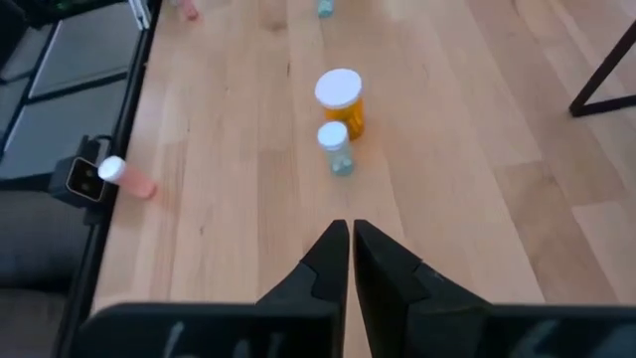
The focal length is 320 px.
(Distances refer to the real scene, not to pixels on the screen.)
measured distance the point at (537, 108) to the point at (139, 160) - 0.466 m.
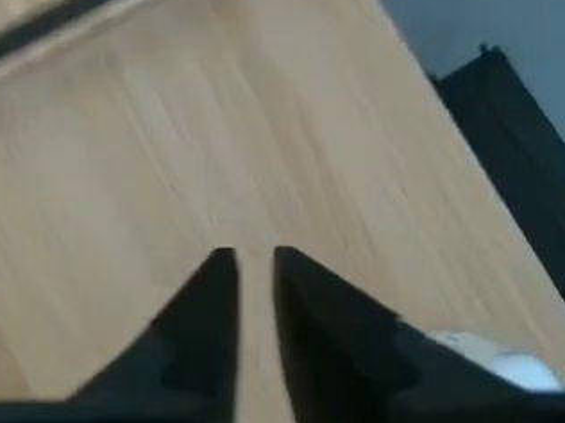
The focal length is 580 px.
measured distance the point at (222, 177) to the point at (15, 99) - 0.090 m.
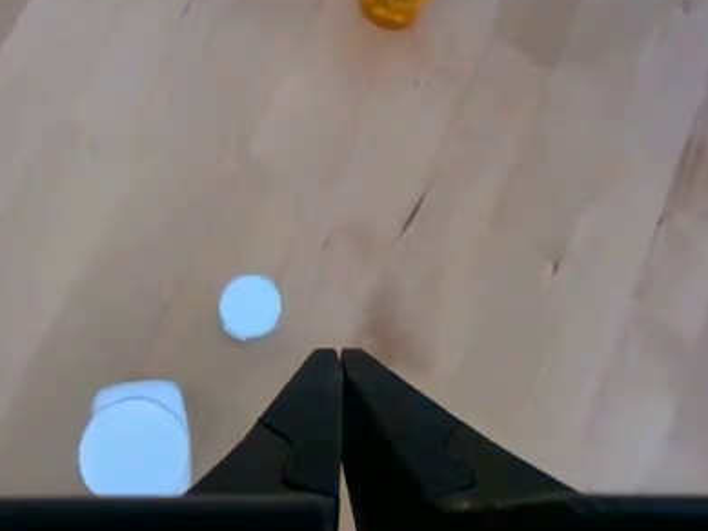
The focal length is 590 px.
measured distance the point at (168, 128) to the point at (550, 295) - 0.234 m.
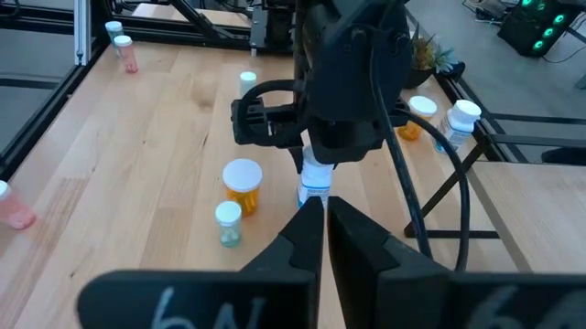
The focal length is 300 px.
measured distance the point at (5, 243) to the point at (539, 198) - 0.542 m.
